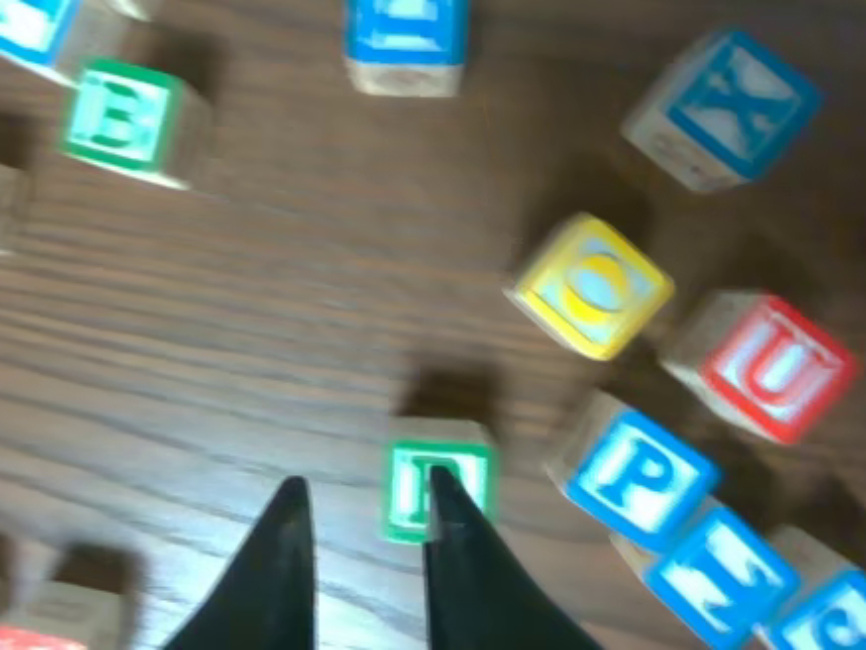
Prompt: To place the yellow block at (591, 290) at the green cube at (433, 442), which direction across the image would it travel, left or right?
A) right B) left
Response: B

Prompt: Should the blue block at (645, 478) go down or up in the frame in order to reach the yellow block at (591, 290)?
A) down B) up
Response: B

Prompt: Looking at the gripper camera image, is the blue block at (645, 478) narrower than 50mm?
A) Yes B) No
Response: A

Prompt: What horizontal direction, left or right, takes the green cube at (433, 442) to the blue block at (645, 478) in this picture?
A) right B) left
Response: A

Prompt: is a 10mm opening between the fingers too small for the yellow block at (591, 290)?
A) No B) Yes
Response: B

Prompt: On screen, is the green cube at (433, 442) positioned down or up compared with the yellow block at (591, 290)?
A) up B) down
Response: B

